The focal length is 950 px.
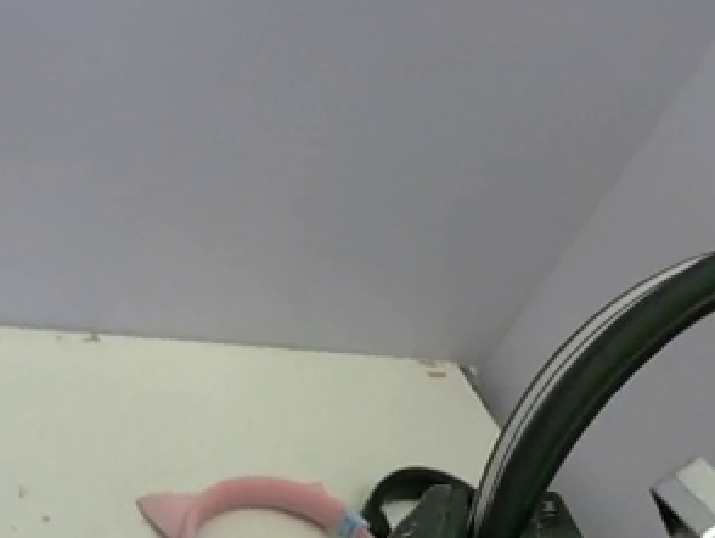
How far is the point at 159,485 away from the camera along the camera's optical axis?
30.36 inches

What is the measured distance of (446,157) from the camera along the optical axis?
0.897 m

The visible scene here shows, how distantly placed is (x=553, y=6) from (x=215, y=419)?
460 mm

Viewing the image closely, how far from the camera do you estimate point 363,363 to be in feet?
3.413

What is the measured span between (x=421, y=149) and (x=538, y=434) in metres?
0.775

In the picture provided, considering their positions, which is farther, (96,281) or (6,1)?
(96,281)

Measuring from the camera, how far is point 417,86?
830 mm

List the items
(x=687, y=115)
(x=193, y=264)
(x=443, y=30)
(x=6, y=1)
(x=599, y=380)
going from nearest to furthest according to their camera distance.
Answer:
(x=599, y=380) < (x=6, y=1) < (x=443, y=30) < (x=193, y=264) < (x=687, y=115)

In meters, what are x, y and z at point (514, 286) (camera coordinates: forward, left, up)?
(1.071, -0.177, -0.019)

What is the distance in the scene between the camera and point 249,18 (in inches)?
28.97

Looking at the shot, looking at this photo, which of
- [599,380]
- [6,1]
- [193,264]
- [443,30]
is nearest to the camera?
[599,380]

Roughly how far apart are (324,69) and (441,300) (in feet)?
1.096

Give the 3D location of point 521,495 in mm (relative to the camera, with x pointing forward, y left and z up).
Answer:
(118, -21, -29)

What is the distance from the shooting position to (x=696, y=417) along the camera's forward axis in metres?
0.915

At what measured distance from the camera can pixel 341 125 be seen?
83.0cm

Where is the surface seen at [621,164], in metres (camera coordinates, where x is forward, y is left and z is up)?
(0.997, -0.278, 0.111)

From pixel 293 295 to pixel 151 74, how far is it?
27.9 centimetres

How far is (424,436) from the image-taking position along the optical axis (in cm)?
98.7

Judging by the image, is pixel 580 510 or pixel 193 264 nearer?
pixel 193 264

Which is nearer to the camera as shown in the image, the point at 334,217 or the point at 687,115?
the point at 334,217

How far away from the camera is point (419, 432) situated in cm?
99.3

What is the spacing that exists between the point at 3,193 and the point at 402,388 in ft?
1.472

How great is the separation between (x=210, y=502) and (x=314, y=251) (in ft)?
0.885
